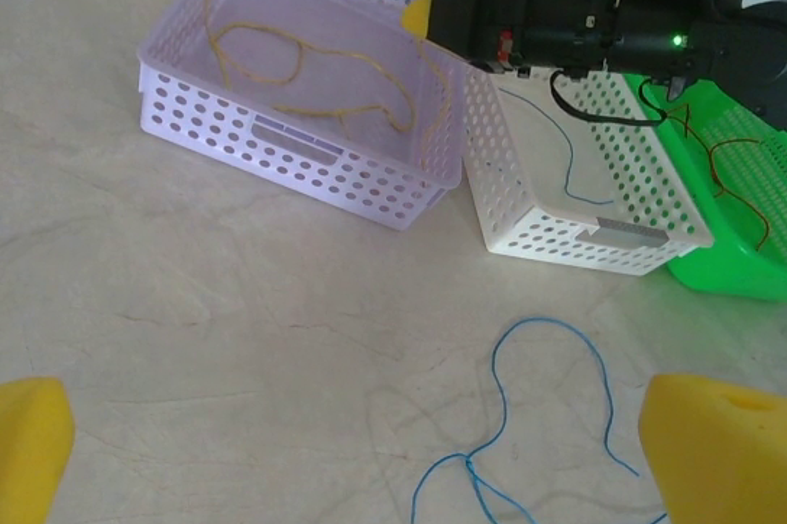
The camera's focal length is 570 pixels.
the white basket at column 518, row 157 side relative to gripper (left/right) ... right
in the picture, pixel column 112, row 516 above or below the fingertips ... below
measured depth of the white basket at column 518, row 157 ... 483 millimetres
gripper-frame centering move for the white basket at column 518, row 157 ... 143 millimetres right, 113 millimetres down
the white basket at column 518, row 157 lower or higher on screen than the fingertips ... higher
